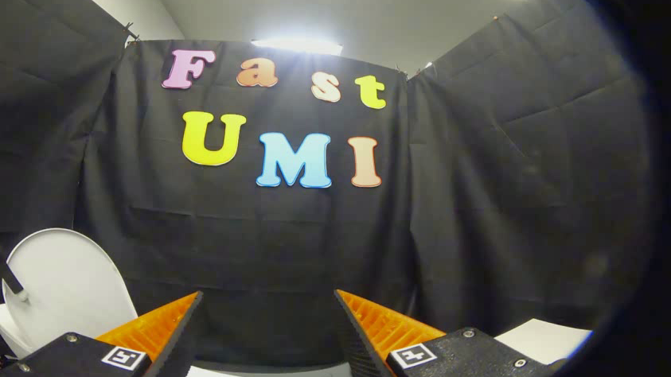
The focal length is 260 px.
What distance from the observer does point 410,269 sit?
1.205 m

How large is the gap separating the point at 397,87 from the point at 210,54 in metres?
1.158

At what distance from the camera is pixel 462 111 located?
113.4 cm

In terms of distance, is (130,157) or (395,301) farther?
(395,301)

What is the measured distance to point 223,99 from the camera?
3.846ft

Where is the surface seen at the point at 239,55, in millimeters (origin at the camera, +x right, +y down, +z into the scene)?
(-509, -889, 1245)

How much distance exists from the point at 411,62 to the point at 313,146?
8.651ft

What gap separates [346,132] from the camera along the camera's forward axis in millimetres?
1357

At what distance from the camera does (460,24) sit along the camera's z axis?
2.088 meters

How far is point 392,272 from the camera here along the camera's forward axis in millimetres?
1247

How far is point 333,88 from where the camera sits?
140.3cm

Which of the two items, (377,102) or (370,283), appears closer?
(370,283)

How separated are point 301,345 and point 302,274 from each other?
0.455 meters

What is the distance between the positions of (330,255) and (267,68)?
1194 mm

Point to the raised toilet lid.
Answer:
(64, 287)

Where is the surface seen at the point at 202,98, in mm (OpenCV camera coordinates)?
(-653, -537, 1129)

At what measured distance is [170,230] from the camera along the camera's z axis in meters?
0.961
